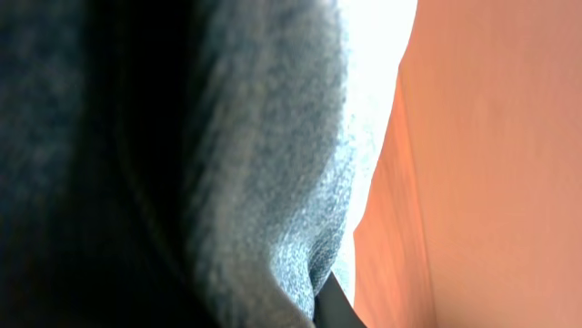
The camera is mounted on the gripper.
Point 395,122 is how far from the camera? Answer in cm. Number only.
41.5
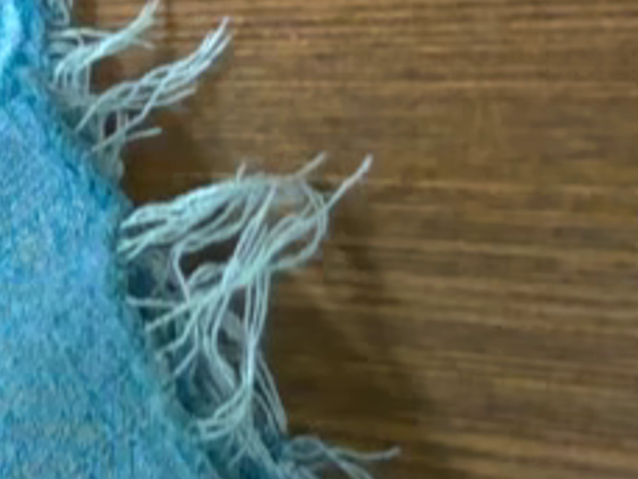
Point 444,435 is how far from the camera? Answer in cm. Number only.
11.9
